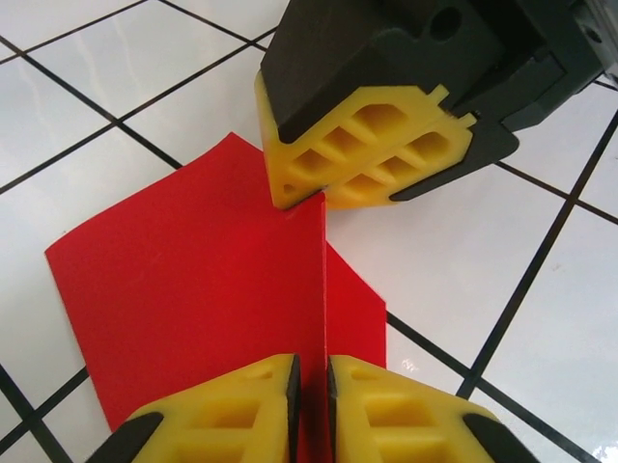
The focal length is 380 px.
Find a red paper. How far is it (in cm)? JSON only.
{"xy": [194, 280], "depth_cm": 14.3}
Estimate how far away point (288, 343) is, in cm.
12.3
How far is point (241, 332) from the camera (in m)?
0.13
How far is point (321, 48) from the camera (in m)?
0.09
